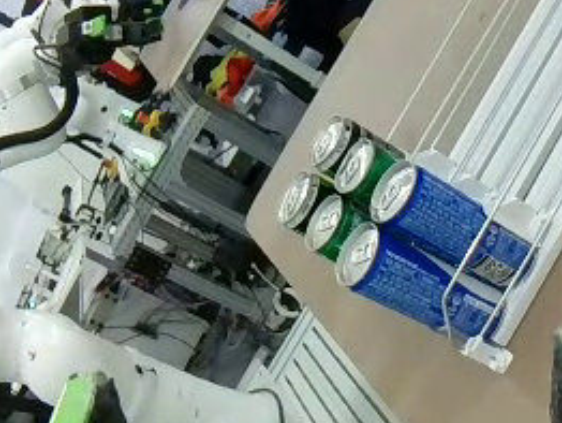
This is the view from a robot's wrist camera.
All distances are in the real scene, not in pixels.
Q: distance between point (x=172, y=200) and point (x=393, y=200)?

Roughly 249.2cm.

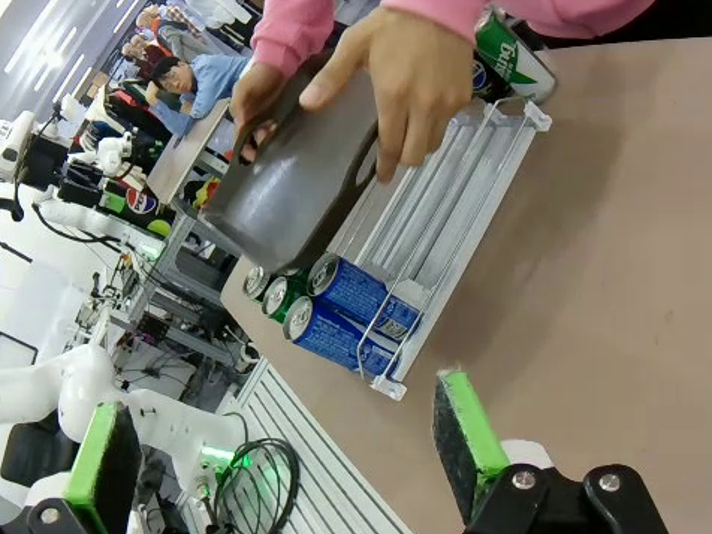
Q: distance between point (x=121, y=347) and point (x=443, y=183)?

Roughly 313.5cm.

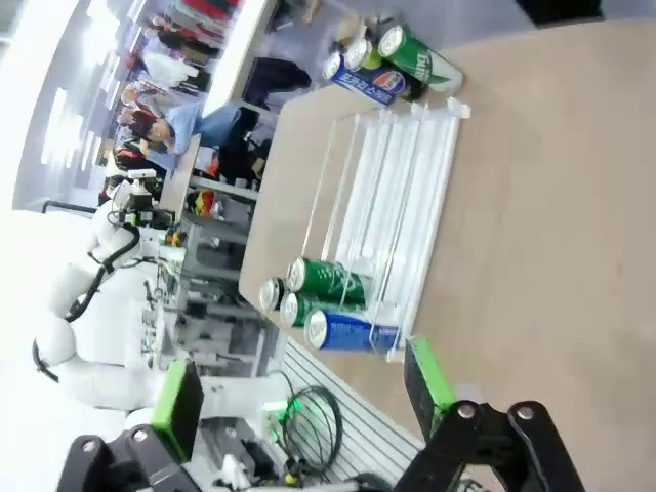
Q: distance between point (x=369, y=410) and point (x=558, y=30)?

Roughly 79.0cm.

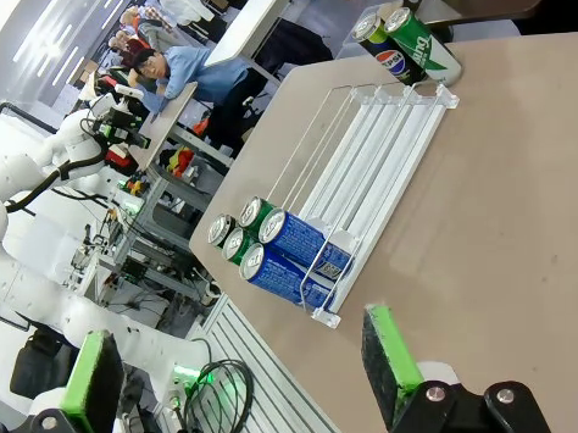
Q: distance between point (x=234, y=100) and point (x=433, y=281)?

Roughly 254.5cm.

